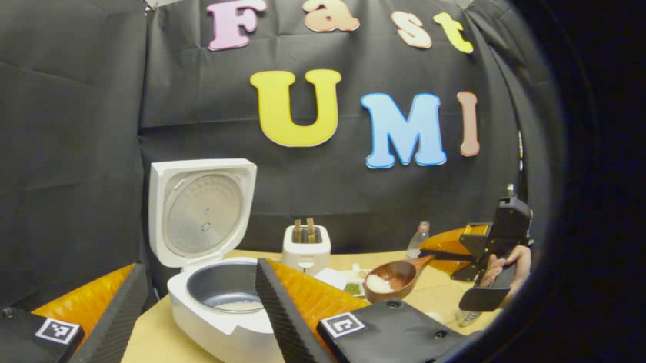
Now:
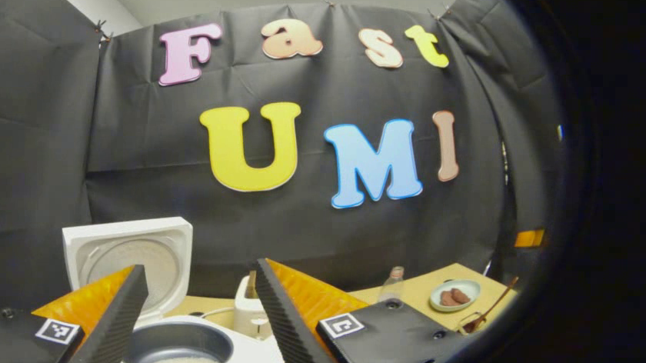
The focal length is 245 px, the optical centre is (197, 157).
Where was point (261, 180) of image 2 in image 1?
[305, 137]
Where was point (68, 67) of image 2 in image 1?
[120, 33]
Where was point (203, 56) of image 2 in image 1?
[250, 26]
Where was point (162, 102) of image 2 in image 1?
[213, 65]
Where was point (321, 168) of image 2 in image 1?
[357, 131]
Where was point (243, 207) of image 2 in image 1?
[289, 160]
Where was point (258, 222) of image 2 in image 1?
[302, 176]
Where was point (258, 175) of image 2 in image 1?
[303, 132]
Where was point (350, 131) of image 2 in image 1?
[384, 99]
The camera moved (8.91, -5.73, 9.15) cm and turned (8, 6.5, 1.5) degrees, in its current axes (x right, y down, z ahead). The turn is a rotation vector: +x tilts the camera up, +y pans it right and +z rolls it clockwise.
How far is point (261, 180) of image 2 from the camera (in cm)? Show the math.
Same point in image 1: (305, 137)
Lens distortion: too large to triangulate
Depth by eye ~ 80.1 cm
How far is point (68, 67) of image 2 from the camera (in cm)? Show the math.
Same point in image 1: (120, 33)
Lens distortion: too large to triangulate
Depth by eye ~ 96.9 cm
